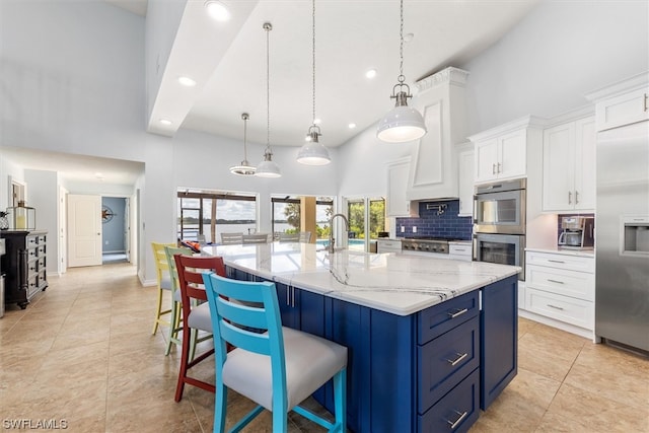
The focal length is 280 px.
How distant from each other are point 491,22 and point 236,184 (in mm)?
5245

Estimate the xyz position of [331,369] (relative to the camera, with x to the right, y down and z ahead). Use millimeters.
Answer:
(28, 660, 1227)

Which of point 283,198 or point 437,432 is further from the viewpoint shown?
point 283,198

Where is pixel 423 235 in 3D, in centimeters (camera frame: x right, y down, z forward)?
(184, 36, 531)

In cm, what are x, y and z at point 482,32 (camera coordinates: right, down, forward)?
(219, -255, 396)

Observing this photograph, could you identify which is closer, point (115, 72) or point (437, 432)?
point (437, 432)

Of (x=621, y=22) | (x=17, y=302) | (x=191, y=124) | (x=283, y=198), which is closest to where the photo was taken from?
(x=621, y=22)

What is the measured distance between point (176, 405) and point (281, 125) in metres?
5.19

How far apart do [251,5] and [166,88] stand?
182 centimetres

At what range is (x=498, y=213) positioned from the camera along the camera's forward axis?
11.9 ft

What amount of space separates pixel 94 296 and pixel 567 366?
5785 mm

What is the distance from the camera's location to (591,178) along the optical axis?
9.71ft

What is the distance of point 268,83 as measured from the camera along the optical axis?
4398mm

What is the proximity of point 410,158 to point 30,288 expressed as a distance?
6.08m

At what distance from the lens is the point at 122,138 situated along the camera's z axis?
4.55 metres

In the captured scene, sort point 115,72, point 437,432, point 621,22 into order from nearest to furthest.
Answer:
point 437,432 < point 621,22 < point 115,72

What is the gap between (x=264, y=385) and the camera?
1.09 m

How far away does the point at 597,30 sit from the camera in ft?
10.6

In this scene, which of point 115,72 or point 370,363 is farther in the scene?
point 115,72

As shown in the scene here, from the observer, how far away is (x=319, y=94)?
498 centimetres

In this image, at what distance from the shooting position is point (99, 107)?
14.3ft

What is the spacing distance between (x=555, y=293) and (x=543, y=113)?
231 cm

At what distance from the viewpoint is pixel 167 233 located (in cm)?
504
